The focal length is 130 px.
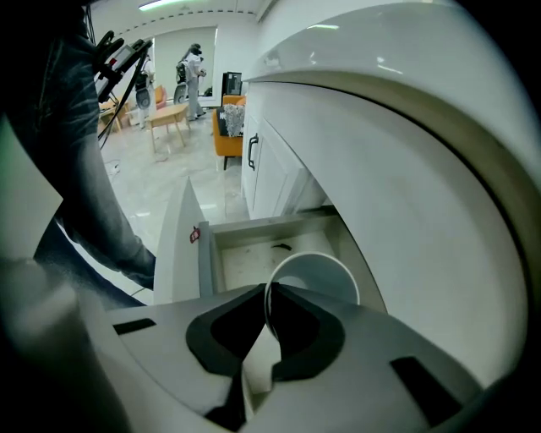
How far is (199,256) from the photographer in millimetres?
127

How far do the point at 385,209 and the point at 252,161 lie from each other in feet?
1.540

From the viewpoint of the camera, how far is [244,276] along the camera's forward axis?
197mm

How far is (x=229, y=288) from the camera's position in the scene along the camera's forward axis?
0.182m

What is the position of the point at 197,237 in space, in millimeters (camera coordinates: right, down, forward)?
(-82, 19, 131)

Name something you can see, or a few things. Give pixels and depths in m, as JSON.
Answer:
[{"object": "open drawer", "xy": [246, 254], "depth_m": 0.216}]

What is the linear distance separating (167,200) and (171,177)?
1.081ft

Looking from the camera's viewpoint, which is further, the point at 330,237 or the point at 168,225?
the point at 330,237

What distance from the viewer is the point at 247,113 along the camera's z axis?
501 millimetres

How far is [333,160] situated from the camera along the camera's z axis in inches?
4.28

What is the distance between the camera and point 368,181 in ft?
0.259

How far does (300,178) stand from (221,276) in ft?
0.622

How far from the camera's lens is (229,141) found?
3.095ft

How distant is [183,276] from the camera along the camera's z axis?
83 millimetres

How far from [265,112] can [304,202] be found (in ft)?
0.884

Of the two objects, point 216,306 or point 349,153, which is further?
point 349,153

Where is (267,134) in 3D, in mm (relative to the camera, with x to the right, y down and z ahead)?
(-6, -215, 279)

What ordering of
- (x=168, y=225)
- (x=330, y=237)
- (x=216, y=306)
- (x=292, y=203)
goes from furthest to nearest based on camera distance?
1. (x=330, y=237)
2. (x=292, y=203)
3. (x=168, y=225)
4. (x=216, y=306)
